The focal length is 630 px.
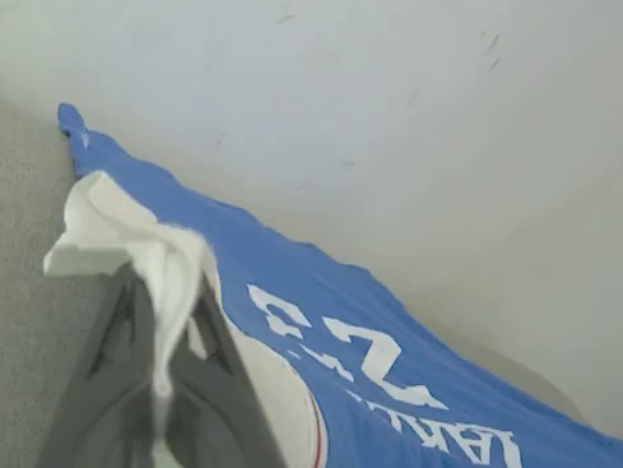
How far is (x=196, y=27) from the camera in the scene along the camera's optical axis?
1.649 ft

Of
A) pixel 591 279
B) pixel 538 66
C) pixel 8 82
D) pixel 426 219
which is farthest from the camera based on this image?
pixel 591 279

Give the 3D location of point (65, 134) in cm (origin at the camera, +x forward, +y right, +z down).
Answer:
(42.1, -17.4, -7.0)

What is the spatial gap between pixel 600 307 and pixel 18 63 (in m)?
0.753

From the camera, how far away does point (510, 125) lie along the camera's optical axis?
63.4 cm

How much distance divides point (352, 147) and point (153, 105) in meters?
0.197

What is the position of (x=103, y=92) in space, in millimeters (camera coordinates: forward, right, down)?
(530, -183, -125)

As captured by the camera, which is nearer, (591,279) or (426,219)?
(426,219)

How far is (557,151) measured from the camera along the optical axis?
0.669 m

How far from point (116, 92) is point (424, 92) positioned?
27.6cm

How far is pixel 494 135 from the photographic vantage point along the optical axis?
641mm

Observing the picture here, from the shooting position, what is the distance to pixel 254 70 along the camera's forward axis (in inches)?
21.36

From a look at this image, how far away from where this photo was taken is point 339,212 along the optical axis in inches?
27.08

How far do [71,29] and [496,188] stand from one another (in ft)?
1.479

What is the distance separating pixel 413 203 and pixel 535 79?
170 millimetres

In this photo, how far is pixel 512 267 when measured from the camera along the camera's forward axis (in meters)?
0.798

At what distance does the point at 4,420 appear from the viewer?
24.8 cm

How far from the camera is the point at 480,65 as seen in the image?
579 millimetres

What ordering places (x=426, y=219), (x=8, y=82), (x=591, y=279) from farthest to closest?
(x=591, y=279) → (x=426, y=219) → (x=8, y=82)

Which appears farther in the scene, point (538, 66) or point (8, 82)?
point (538, 66)

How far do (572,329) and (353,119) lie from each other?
1.589 ft

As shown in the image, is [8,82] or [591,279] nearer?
[8,82]

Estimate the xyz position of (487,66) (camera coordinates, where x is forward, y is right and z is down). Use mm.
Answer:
(580, 149, -146)
